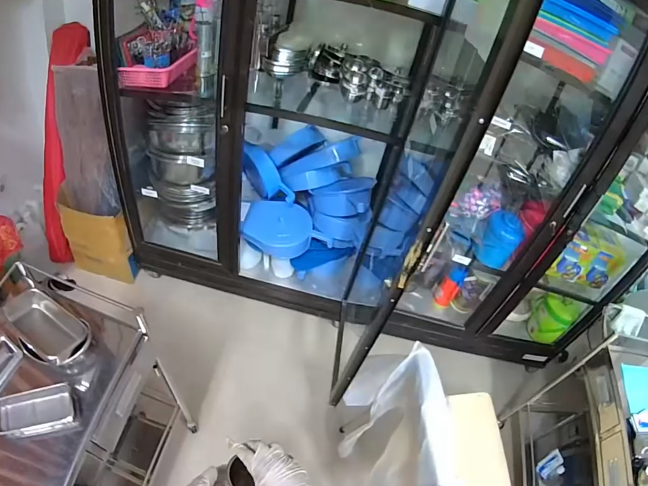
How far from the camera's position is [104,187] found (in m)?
1.49

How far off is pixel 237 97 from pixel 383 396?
895 millimetres

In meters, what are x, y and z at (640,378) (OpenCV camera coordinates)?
(1.027, 0.404, 0.856)

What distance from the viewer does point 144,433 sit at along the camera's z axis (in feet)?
5.38

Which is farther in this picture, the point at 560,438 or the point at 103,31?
the point at 560,438

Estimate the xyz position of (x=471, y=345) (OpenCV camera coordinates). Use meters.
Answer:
(0.664, 0.447, 1.575)

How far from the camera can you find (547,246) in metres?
1.13

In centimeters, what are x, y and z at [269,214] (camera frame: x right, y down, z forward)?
(-21.5, -11.6, 150.6)

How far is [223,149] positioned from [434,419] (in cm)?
95.0

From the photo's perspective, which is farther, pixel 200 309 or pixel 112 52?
pixel 200 309

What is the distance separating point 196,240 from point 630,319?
1.76m

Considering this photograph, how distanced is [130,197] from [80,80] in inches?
21.48

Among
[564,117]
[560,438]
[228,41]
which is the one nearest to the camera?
[228,41]

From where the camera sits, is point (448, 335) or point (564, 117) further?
point (564, 117)

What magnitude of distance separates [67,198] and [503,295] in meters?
2.04

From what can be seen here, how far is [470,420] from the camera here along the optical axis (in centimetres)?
103.3

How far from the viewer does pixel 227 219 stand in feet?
4.39

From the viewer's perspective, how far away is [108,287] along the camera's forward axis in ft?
5.65

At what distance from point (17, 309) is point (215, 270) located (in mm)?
1010

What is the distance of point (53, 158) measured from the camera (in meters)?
1.50

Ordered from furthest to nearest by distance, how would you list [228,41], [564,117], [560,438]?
1. [564,117]
2. [560,438]
3. [228,41]

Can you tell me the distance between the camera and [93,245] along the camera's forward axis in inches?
62.09

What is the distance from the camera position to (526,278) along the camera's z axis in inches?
49.45
